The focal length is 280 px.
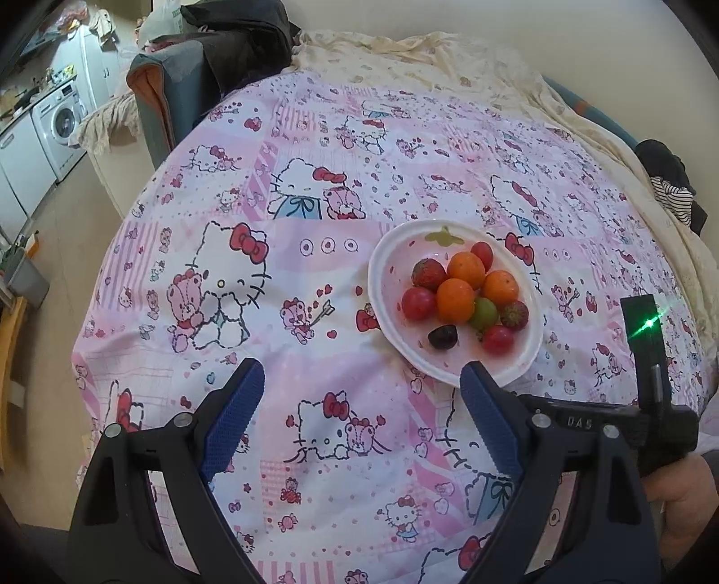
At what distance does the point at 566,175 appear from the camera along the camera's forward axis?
0.491m

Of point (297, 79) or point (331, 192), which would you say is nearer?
point (331, 192)

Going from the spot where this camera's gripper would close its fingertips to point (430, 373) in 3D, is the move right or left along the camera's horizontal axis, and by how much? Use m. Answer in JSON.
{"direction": "right", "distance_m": 0.055}

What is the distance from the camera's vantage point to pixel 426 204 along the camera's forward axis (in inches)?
13.10

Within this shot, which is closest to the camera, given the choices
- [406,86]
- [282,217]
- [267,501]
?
[267,501]

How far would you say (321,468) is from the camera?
0.167 metres

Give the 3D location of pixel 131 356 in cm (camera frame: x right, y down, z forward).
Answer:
(-19.6, 5.9, 17.1)

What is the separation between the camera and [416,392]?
0.212m

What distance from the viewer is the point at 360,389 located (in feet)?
0.674

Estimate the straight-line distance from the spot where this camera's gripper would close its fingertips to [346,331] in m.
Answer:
0.107

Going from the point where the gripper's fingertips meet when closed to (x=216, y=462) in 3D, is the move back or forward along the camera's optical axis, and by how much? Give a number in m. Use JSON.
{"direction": "back", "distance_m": 0.070}

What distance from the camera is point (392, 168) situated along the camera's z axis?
1.259ft

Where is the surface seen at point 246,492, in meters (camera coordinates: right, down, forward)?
(-0.082, 0.146, 0.146)

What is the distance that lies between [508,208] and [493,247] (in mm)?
110

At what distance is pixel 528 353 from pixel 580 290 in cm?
16.4

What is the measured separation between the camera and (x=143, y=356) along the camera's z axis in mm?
173

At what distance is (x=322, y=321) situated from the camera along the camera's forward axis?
0.242 m

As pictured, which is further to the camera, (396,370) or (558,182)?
(558,182)

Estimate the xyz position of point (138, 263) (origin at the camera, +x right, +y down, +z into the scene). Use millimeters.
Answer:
(-227, -25, 214)

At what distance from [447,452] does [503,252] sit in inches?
9.26

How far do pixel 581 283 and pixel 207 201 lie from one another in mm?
488

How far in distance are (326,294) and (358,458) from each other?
146 millimetres

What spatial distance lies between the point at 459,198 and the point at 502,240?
3.30 inches

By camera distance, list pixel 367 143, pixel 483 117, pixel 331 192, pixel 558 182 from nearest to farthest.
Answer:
pixel 331 192 → pixel 367 143 → pixel 558 182 → pixel 483 117

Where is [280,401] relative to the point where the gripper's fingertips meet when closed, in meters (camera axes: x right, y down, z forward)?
(-0.058, 0.047, 0.052)

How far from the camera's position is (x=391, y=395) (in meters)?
0.207

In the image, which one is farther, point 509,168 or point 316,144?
point 509,168
